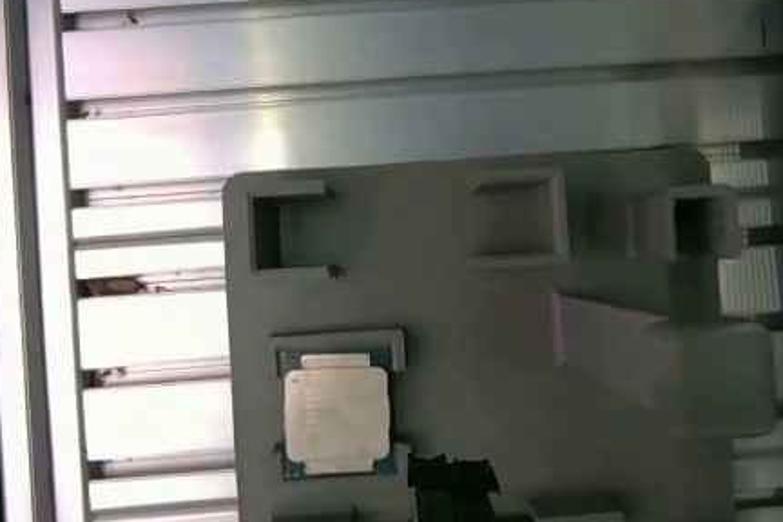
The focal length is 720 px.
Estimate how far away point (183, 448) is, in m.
0.313
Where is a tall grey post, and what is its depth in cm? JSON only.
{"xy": [662, 350], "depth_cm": 18.1}
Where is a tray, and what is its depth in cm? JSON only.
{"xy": [555, 405], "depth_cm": 31.4}
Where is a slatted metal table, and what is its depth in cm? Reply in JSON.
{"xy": [408, 8], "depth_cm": 32.5}
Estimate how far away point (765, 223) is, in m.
0.328
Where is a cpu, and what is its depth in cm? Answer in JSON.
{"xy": [336, 415], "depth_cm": 29.5}
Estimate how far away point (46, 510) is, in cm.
31.0
